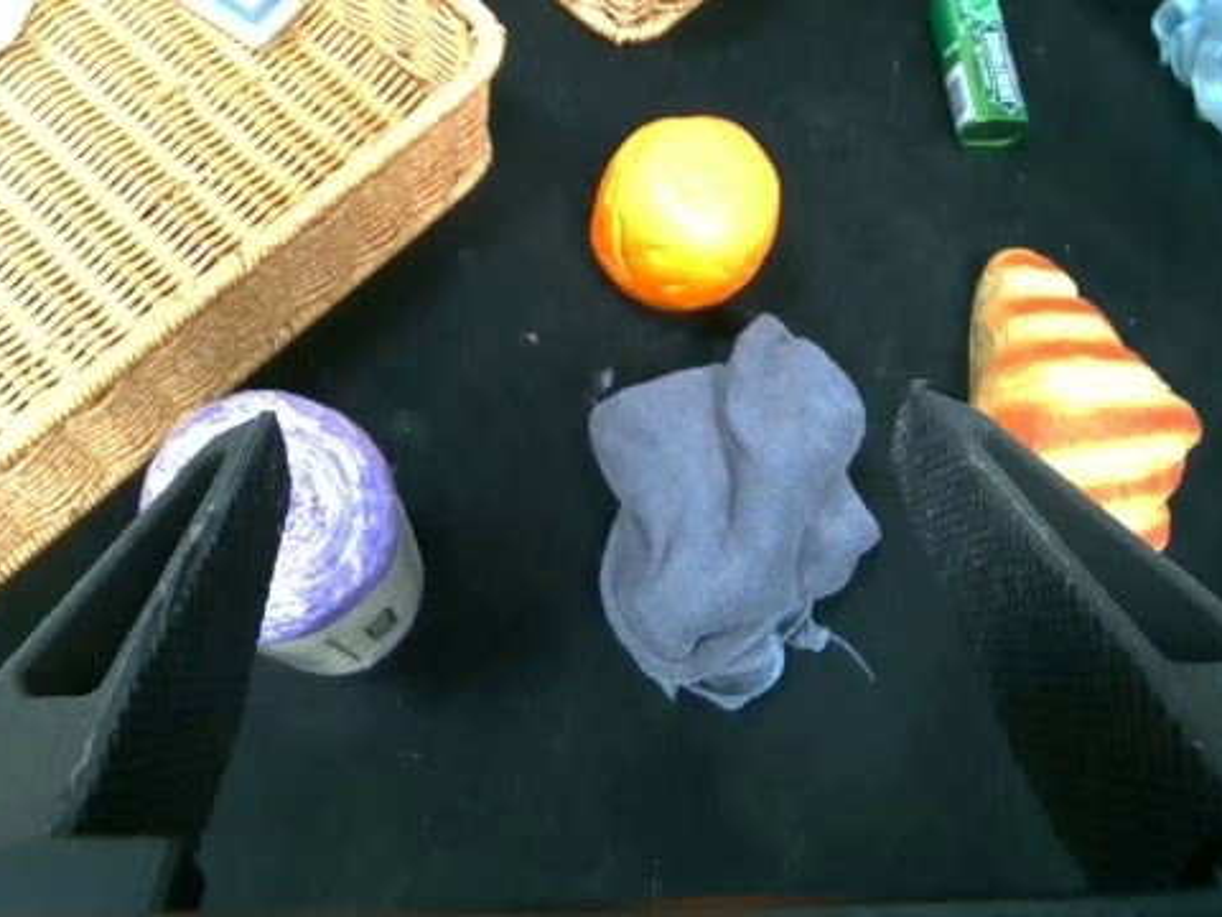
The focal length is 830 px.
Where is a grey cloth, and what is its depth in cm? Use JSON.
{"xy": [729, 510], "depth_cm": 26.5}
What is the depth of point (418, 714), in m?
0.288
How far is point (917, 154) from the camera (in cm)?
38.8
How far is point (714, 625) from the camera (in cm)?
26.0
